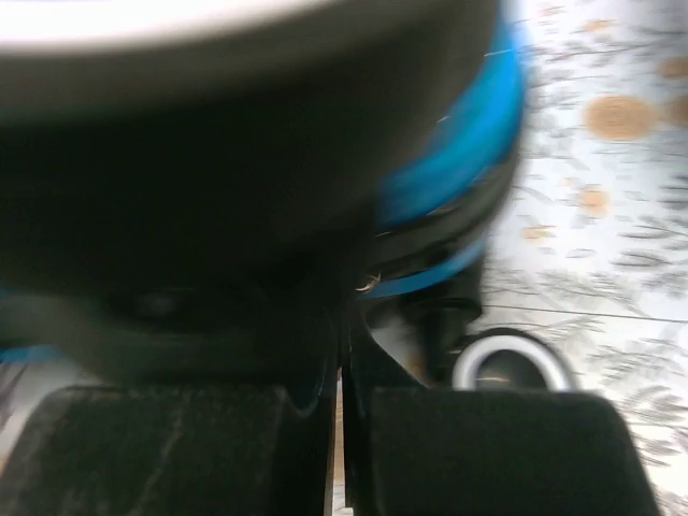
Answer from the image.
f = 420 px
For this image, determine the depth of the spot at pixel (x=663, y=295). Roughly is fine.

Approx. 22 centimetres

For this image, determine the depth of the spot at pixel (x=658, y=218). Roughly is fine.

Approx. 24 centimetres

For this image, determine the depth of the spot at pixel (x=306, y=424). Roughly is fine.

Approx. 5 centimetres

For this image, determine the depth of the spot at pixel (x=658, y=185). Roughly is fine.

Approx. 25 centimetres

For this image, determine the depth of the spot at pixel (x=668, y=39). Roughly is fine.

Approx. 29 centimetres

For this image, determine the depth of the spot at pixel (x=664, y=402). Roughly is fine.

Approx. 20 centimetres

